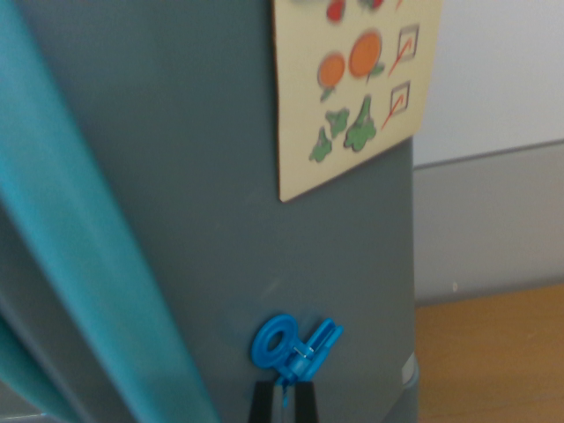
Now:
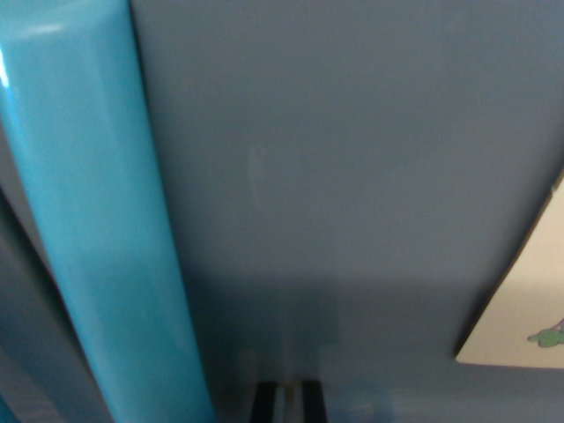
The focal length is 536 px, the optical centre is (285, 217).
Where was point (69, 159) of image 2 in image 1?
out of view
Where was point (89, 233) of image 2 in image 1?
out of view
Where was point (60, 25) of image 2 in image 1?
out of view
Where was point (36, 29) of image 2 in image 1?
out of view
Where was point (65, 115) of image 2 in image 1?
out of view
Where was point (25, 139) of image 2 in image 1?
out of view
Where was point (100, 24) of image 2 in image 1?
out of view
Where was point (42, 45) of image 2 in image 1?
out of view
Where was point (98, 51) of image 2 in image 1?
out of view
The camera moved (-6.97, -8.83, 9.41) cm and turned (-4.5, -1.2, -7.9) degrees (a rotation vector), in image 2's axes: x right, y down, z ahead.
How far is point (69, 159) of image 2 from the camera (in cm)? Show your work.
Same point in image 1: out of view, so can't triangulate
Estimated depth ~ 9.3 cm
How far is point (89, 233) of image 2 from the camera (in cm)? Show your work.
Same point in image 1: out of view, so can't triangulate
Estimated depth ~ 10.0 cm
